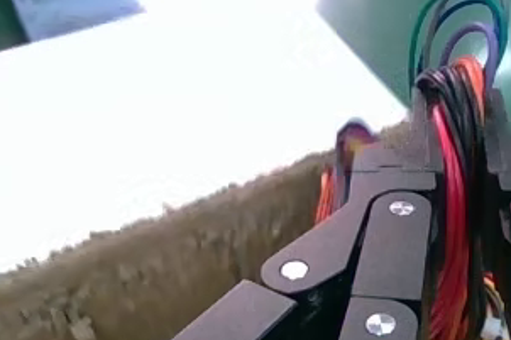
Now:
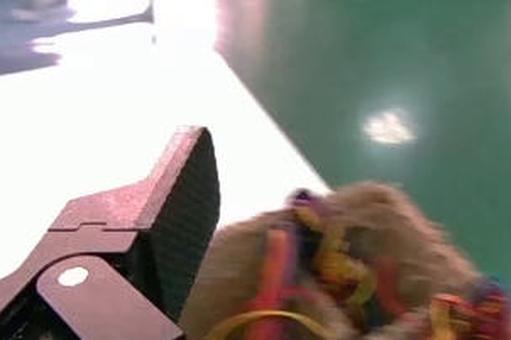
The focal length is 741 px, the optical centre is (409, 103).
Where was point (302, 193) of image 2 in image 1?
[356, 126]
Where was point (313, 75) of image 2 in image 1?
[410, 10]
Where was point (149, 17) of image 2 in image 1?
out of view
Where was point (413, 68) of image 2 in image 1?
out of view
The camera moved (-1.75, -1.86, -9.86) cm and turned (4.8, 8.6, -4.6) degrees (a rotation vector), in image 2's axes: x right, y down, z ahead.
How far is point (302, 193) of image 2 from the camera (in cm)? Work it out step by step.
In image 1: (356, 126)
Lens distortion: small
Without the rotation = (356, 126) rotated by (-4.8, -8.6, 4.6) degrees = (237, 181)
Parallax in x = 237 − 302 = -65 px
Pixels from centre = 237 − 409 = -172 px
Depth = (focal length × move right − pixels from centre × move ahead) / parallax = (741 × (-1.75) − (-172) × (-9.86)) / (-65) = (-1296.75 − 1695.92) / (-65) = -2992.67 / (-65) = 46.0 cm
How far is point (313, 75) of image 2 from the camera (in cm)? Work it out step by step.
In image 1: (410, 10)
Lens distortion: small
Without the rotation = (410, 10) rotated by (-4.8, -8.6, 4.6) degrees = (303, 68)
Parallax in x = 303 − 313 = -10 px
Pixels from centre = 303 − 409 = -106 px
Depth = (focal length × move right − pixels from centre × move ahead) / parallax = (741 × (-1.75) − (-106) × (-9.86)) / (-10) = (-1296.75 − 1045.16) / (-10) = -2341.91 / (-10) = 234.2 cm
